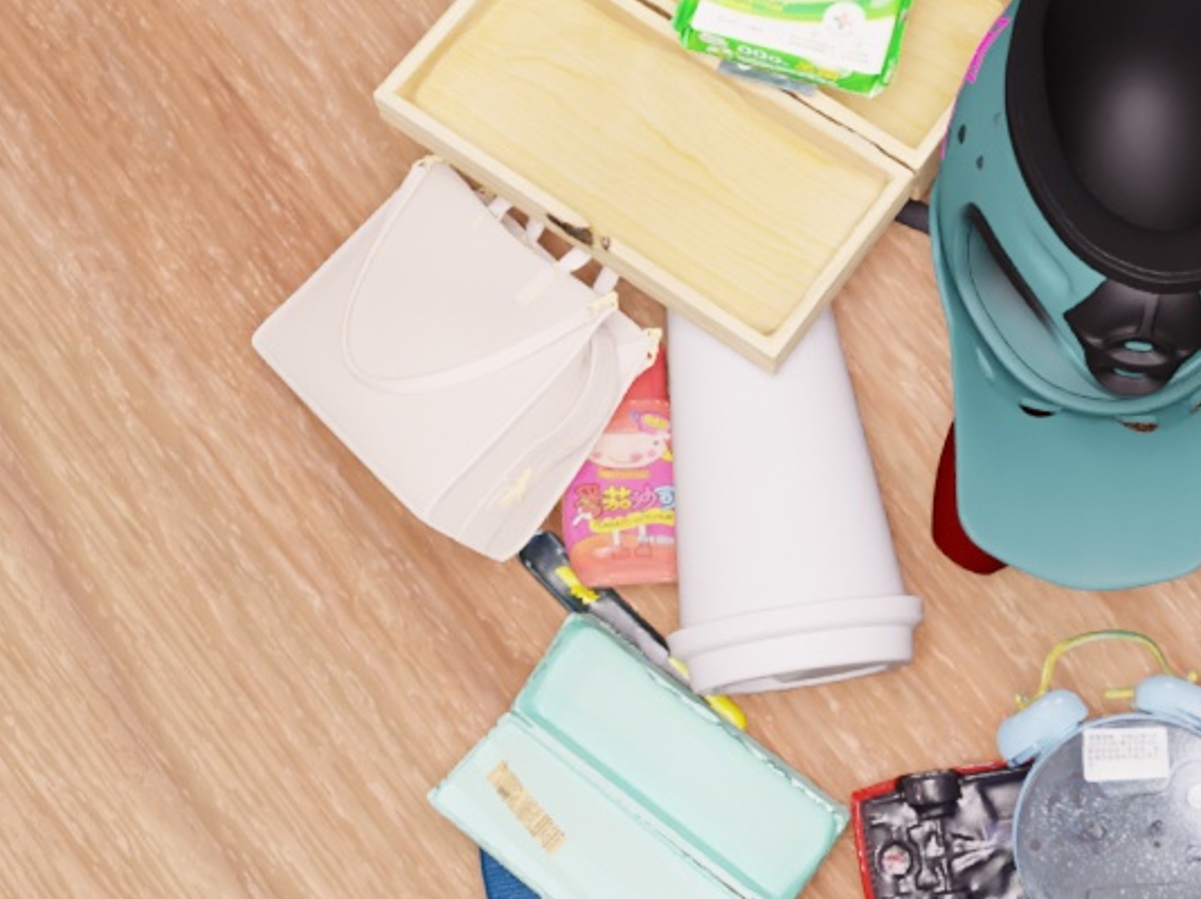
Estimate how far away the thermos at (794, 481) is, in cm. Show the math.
Opposite edges: (821, 313), (828, 681)
Physical size across the line of sight ≈ 18.9 cm
Apparent size = √((828 - 821)² + (681 - 313)²) = 368 px
Focal length ≈ 2060 px
Depth = focal length × physical size / apparent size = 2060 × 18.9 / 368 = 105.8 cm
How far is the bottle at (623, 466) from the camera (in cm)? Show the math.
Opposite edges: (664, 349), (670, 584)
Physical size across the line of sight ≈ 12.6 cm
Apparent size = √((670 - 664)² + (584 - 349)²) = 235 px
Depth = focal length × physical size / apparent size = 2060 × 12.6 / 235 = 110.5 cm
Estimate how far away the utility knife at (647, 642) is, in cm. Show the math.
Opposite edges: (532, 536), (743, 731)
Physical size across the line of sight ≈ 15.6 cm
Apparent size = √((743 - 532)² + (731 - 536)²) = 287 px
Depth = focal length × physical size / apparent size = 2060 × 15.6 / 287 = 112.0 cm
